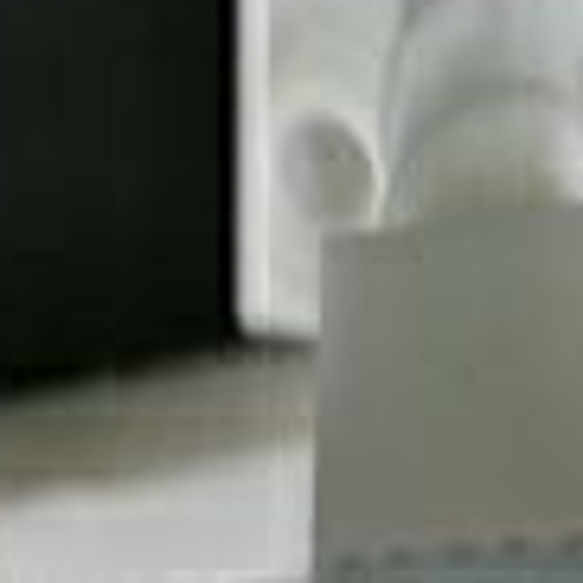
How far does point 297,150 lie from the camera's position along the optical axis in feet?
0.72

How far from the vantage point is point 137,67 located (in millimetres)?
238

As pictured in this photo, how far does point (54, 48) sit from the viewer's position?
0.24 meters

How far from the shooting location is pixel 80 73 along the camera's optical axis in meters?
0.24

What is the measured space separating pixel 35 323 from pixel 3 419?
16 millimetres

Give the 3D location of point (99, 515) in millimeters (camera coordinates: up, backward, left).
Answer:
(-27, -232, 42)

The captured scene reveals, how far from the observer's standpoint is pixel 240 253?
0.25 metres

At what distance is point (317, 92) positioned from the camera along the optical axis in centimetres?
21.6

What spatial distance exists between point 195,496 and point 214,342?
0.03 meters

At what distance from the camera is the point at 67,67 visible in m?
0.24

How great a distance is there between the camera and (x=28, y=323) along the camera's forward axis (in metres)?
0.26

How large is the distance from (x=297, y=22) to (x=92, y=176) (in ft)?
0.18

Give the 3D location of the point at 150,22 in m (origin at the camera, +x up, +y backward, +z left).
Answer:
(0.035, -0.235, 0.032)

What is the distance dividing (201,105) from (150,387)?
0.142 ft

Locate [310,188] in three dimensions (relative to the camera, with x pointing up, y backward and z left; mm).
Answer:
(12, -219, -4)

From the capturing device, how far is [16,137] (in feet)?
0.81
